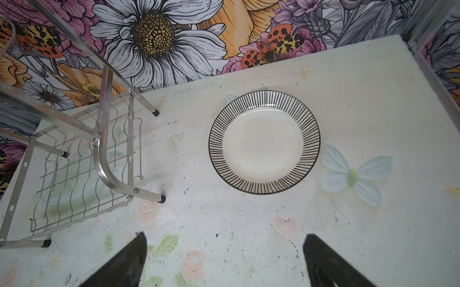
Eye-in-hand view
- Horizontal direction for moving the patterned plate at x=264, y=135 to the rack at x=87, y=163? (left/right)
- left
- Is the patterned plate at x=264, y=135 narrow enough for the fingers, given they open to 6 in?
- no
